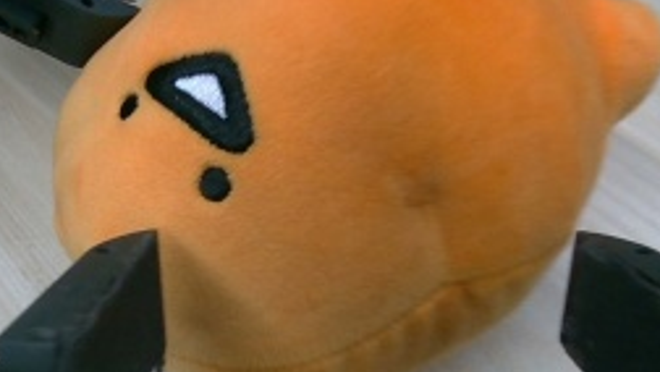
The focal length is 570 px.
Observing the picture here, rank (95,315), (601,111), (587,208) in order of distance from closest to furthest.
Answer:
(95,315)
(601,111)
(587,208)

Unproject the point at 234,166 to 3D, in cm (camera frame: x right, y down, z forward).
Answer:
(-1.9, -0.4, 11.2)

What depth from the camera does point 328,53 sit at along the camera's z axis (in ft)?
0.354

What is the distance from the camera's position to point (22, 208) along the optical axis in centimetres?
21.5

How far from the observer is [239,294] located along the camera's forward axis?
0.115 meters

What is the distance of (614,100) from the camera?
0.464ft

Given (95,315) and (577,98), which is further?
(577,98)

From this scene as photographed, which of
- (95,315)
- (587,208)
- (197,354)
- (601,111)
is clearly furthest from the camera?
(587,208)

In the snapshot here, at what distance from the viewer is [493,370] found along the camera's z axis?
174mm

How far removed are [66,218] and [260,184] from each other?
4.0 centimetres

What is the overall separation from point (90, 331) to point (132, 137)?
0.197 ft

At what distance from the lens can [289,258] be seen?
11.3 centimetres

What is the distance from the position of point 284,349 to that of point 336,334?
12mm

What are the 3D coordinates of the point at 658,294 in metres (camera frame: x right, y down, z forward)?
(0.044, 0.014, 0.076)

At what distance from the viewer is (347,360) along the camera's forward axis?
0.120 metres

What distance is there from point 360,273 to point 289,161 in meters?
0.026

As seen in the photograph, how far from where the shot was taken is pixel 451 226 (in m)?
0.116

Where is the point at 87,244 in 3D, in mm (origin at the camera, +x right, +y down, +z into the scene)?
(-46, 11, 105)

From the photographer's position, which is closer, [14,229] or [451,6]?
[451,6]

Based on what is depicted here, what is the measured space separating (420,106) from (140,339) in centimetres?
6.5

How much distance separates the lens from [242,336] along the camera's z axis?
118 millimetres

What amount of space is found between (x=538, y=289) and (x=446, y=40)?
0.107 m
